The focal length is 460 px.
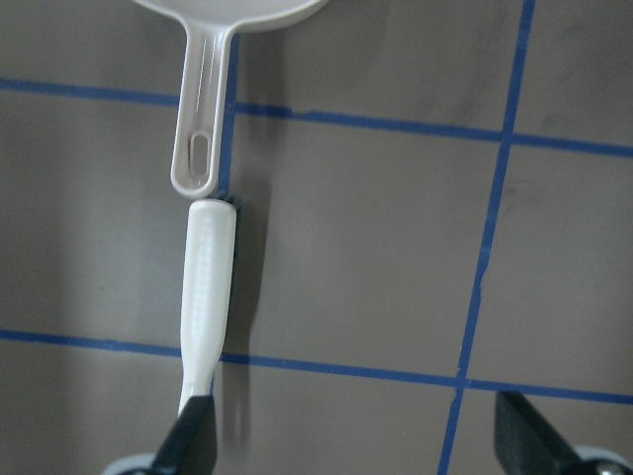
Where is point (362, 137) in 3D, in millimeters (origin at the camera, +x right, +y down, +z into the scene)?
(35, -86, 403)

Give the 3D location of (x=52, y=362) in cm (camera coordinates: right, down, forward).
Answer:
(-26.5, 12.6, 44.8)

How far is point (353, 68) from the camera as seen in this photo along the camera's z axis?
39.2 cm

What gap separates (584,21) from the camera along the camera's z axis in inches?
15.06

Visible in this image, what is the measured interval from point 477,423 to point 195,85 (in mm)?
408

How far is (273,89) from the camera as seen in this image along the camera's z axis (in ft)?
1.299

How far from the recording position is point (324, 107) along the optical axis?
0.398m

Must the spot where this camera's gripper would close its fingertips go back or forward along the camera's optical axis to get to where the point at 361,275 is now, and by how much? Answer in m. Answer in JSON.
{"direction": "forward", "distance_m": 0.268}

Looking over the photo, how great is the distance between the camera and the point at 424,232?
419mm

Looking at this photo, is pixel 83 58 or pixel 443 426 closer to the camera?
pixel 83 58

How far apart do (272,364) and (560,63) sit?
37.6 cm

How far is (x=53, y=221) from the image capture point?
0.420 m

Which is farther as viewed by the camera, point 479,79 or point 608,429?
point 608,429

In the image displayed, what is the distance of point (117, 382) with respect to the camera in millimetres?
451

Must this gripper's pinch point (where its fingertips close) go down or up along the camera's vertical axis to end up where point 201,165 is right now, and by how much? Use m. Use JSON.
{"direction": "up", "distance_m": 0.114}

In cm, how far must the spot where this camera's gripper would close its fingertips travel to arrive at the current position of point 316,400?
31.1

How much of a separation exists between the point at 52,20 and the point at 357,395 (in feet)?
1.430

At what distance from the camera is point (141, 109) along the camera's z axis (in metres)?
0.400

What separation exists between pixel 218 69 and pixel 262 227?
0.140 metres

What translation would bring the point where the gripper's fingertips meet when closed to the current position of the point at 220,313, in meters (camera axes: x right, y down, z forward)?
(-0.097, 0.006, 0.225)

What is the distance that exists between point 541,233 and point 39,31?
0.476 metres

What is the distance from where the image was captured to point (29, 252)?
16.81 inches

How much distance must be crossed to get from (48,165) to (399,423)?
41.1cm

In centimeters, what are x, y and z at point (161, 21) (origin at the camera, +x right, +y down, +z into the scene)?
(-13.6, -18.0, 38.6)

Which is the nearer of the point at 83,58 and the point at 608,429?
the point at 83,58
